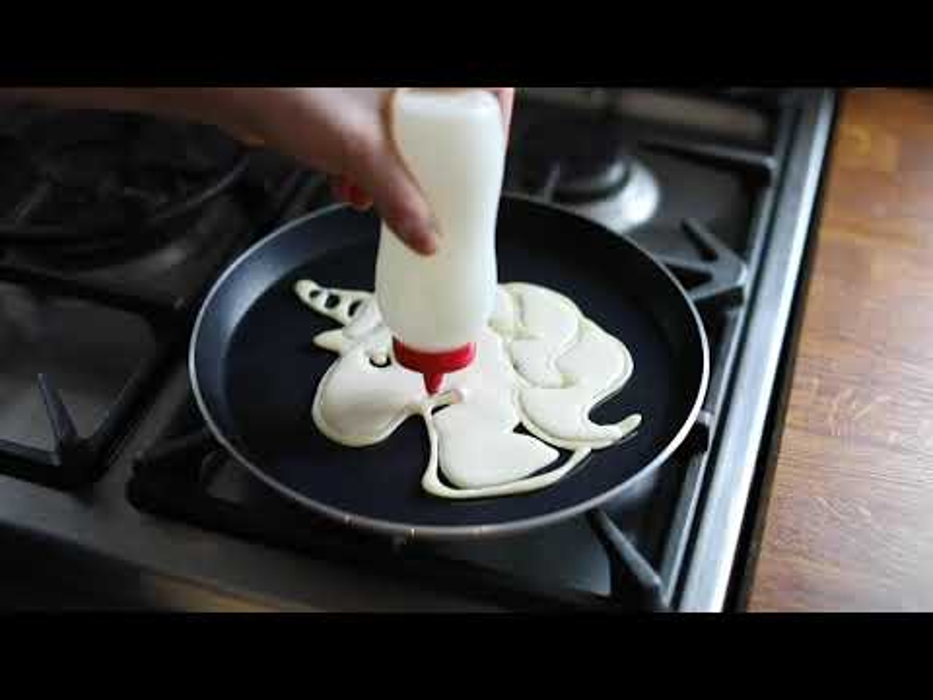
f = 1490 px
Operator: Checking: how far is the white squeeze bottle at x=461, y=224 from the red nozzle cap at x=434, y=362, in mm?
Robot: 88 millimeters.
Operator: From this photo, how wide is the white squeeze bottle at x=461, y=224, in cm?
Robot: 5.0 centimeters.
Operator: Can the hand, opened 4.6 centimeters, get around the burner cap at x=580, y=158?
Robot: Nope.
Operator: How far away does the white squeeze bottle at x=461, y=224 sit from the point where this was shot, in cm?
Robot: 67.7 centimeters.
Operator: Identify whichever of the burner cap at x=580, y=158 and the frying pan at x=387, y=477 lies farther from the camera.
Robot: The burner cap.
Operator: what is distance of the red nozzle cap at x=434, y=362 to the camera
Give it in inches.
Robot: 29.0 inches.
